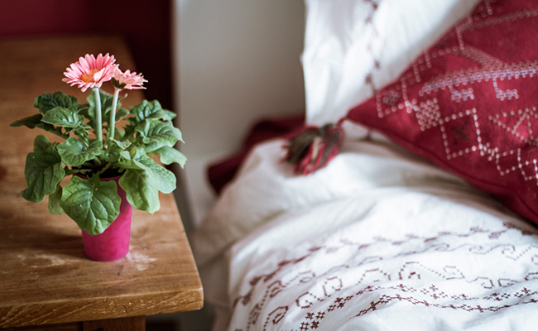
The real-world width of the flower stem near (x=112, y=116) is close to 0.6 centimetres.
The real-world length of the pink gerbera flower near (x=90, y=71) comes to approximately 6.2 centimetres.
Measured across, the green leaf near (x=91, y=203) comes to 6.7 centimetres.
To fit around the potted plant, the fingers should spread 23.2 centimetres.
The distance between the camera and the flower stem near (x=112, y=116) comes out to 88.8 centimetres.
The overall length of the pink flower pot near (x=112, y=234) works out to 10.1 centimetres.
